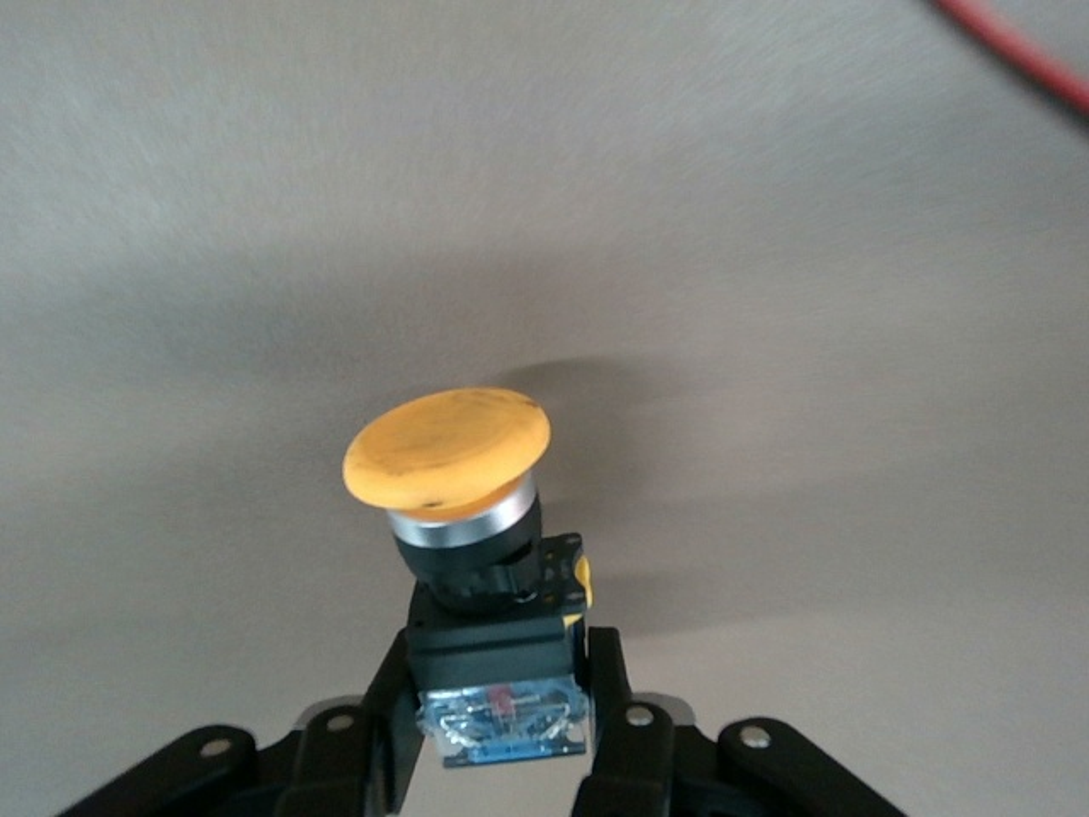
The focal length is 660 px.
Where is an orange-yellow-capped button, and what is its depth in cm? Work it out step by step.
Position in the image: (436, 455)
Edge pixels: (344, 480), (549, 423)
Size in pixels = √((549 − 344)² + (480 − 423)²) = 213 px
Real size ≈ 3.9 cm
Depth = focal length × real size ÷ size in pixels = 660 × 3.9 ÷ 213 = 12.1 cm
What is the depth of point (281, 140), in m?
0.144
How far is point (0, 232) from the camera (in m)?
0.152
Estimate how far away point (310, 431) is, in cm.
16.9
